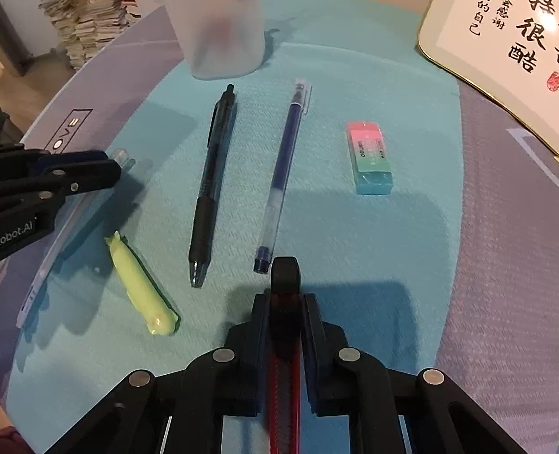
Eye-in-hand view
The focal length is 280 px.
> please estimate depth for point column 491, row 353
It's 10.5 cm away.
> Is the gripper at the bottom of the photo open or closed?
The gripper looks closed, or nearly closed, with its black fingers close together.
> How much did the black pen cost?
I can't tell the pen's price from the photo.
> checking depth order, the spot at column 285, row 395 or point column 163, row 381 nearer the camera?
point column 163, row 381
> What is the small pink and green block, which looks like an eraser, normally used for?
Rubbing out pencil marks
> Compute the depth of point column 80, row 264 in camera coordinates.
The depth is 14.2 cm.
